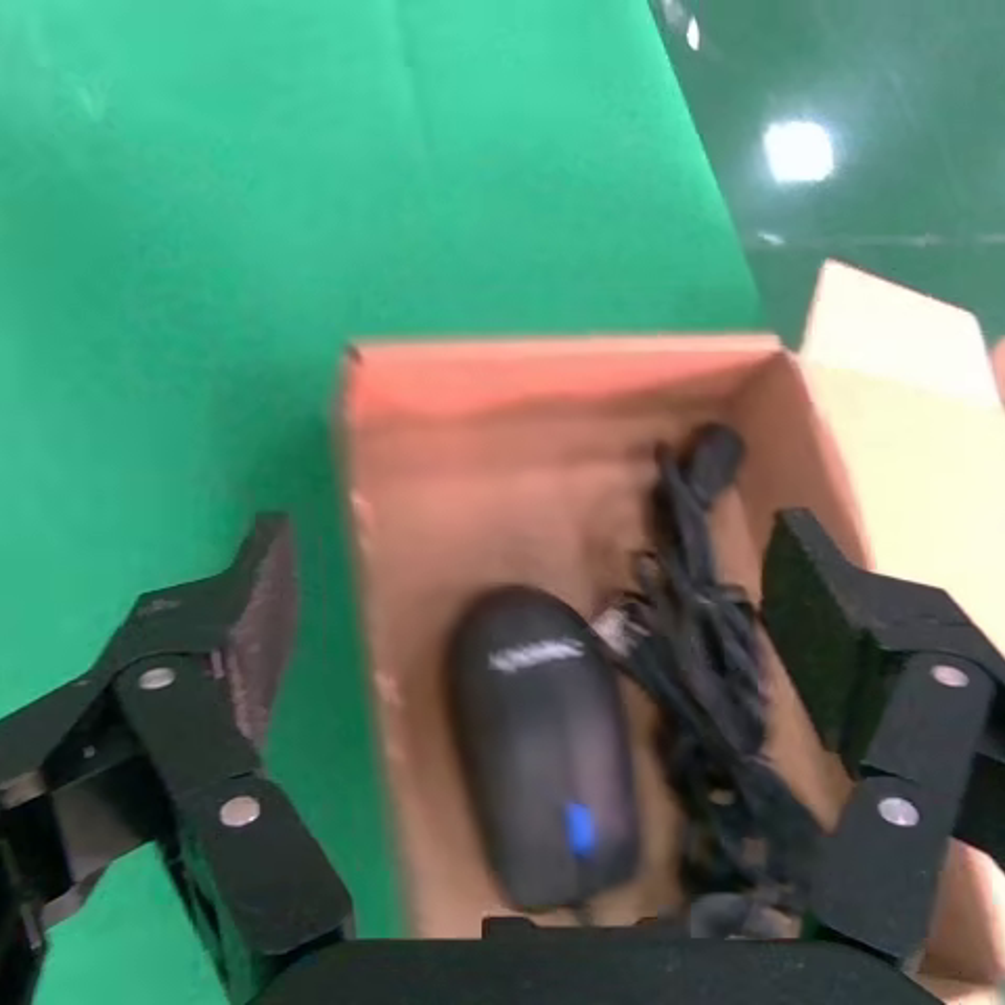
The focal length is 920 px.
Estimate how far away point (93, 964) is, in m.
0.266
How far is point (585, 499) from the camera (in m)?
0.351
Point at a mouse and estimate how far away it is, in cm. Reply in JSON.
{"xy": [537, 712], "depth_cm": 28.8}
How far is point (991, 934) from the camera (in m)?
0.269
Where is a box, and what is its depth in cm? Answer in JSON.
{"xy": [470, 524], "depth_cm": 33.6}
